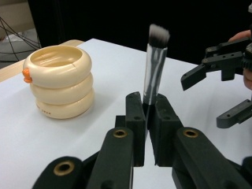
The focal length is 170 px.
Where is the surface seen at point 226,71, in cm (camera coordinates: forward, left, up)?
(23.8, -14.3, 3.2)

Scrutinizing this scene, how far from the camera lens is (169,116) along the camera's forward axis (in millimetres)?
79

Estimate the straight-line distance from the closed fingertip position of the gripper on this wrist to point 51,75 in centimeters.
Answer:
17.4

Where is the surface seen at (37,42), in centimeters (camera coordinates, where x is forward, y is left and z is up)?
(201.3, 103.2, 61.1)

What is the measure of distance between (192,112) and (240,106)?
5.65 inches

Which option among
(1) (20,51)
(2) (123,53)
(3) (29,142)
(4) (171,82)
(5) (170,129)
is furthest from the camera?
(1) (20,51)

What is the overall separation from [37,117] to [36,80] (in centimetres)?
8.4

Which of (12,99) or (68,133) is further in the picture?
(12,99)

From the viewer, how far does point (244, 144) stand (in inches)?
10.52

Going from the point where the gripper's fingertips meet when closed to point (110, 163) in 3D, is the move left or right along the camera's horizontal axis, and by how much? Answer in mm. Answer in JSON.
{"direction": "left", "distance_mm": 18}

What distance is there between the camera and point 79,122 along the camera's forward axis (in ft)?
0.96

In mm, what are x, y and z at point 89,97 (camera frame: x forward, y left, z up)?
(307, 65, -6)

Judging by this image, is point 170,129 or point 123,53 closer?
point 170,129

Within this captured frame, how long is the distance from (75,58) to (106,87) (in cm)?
9.6

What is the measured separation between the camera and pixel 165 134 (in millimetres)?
77

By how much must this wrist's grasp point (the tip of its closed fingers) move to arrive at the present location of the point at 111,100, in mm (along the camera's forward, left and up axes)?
(230, 41, -4)

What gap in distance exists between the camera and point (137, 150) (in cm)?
7.9

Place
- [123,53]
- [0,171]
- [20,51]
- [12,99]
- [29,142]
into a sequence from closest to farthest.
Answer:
[0,171] → [29,142] → [12,99] → [123,53] → [20,51]

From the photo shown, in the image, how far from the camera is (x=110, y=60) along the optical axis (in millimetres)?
475

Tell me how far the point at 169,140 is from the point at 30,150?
9.43 inches

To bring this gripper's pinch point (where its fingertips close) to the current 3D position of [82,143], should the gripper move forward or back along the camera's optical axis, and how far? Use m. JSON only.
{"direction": "forward", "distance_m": 0.147}

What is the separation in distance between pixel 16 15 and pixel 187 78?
1.74 metres

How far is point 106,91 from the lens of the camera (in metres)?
0.37

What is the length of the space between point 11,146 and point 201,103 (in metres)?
0.34

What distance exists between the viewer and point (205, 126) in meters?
0.29

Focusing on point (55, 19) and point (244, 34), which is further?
point (55, 19)

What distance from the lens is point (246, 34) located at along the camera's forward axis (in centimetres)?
23.1
